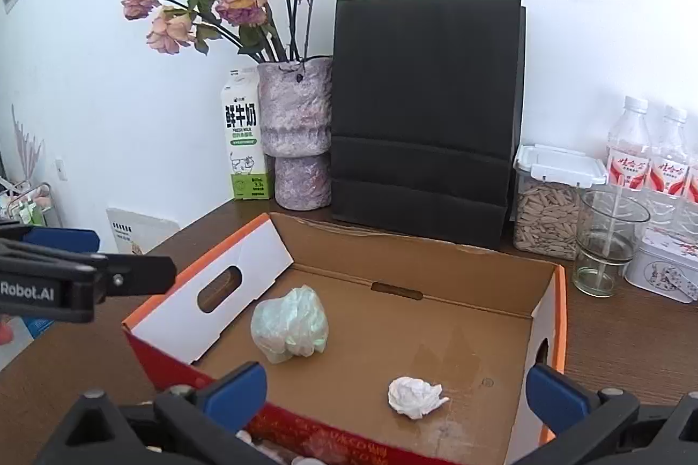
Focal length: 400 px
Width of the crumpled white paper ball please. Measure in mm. 46 millimeters
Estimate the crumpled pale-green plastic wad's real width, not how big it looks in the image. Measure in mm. 67 millimeters
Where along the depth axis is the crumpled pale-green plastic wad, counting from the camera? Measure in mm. 320 millimeters
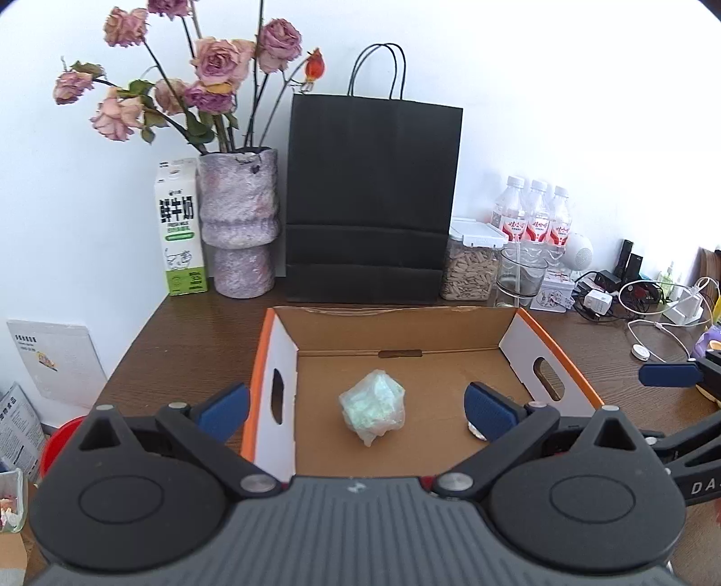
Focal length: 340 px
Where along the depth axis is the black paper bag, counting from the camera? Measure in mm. 490 millimeters
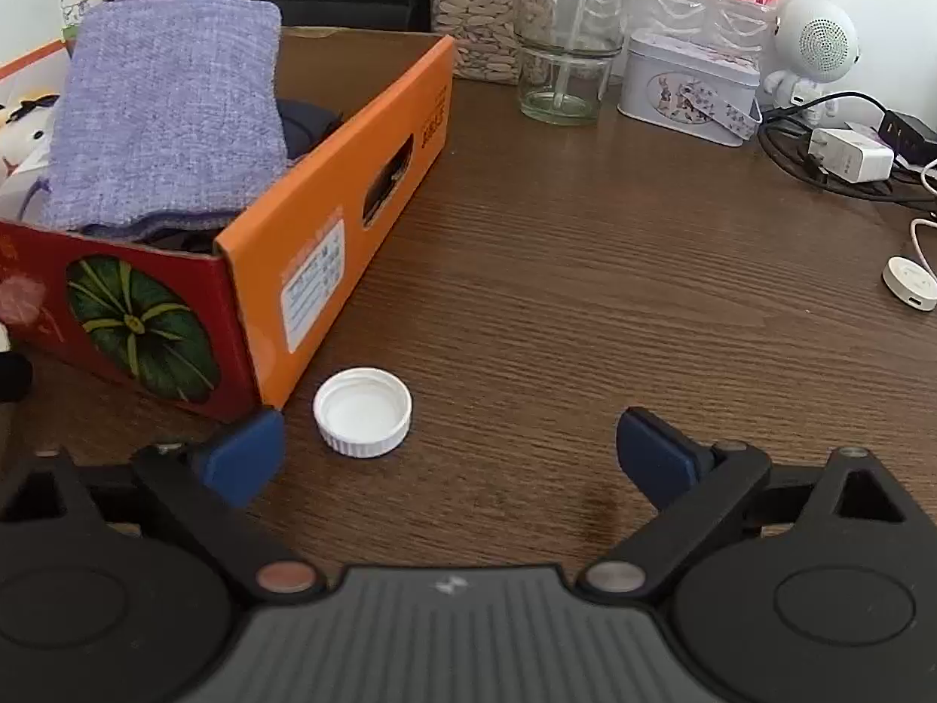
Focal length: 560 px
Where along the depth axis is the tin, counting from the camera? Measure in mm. 379 millimeters
